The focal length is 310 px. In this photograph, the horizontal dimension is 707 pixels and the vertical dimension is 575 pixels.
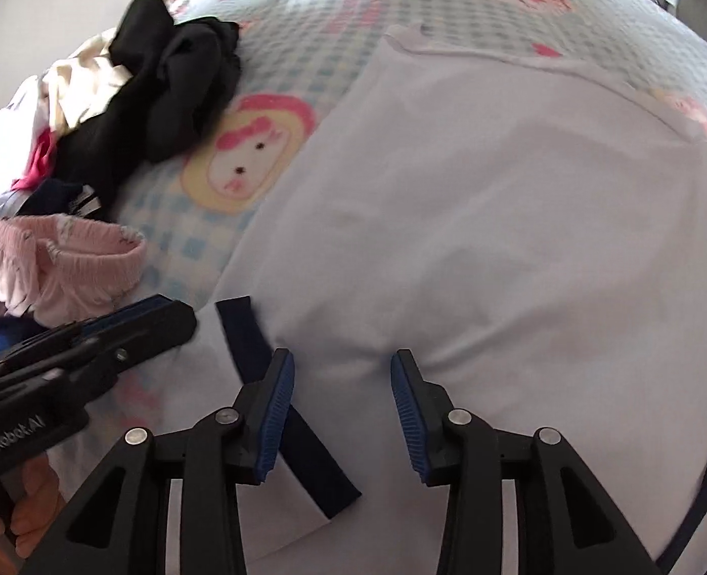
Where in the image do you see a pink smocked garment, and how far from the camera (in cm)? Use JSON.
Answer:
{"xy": [87, 263], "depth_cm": 13.3}

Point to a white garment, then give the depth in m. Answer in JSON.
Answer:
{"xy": [492, 228], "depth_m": 0.137}

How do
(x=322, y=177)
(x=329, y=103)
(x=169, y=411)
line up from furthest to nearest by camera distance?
1. (x=329, y=103)
2. (x=322, y=177)
3. (x=169, y=411)

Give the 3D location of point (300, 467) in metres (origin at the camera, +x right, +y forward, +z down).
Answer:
(-0.019, 0.104, 0.069)

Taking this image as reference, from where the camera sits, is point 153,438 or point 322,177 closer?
point 153,438

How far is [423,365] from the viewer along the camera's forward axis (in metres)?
0.117

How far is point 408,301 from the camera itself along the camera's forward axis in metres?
0.126

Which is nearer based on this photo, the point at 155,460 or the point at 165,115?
the point at 155,460

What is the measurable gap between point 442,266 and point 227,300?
0.099 metres

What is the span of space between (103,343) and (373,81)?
0.795ft

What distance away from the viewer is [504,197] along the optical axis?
0.144 meters

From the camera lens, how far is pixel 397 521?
0.093 m

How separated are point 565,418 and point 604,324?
4.9cm

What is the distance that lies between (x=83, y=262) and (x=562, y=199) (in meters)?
0.277

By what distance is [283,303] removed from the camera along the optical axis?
13.3 cm

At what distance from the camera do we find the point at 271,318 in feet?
0.429

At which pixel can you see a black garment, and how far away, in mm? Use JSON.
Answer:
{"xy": [173, 81], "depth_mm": 183}

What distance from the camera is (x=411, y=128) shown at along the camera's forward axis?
0.174 meters

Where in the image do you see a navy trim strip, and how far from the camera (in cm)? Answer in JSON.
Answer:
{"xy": [254, 339], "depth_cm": 12.8}

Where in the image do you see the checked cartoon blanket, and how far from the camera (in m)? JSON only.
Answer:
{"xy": [199, 233], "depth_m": 0.172}

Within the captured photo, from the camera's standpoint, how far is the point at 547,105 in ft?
0.573

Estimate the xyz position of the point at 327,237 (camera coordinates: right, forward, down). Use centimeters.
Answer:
(-1.2, 14.4, -2.4)
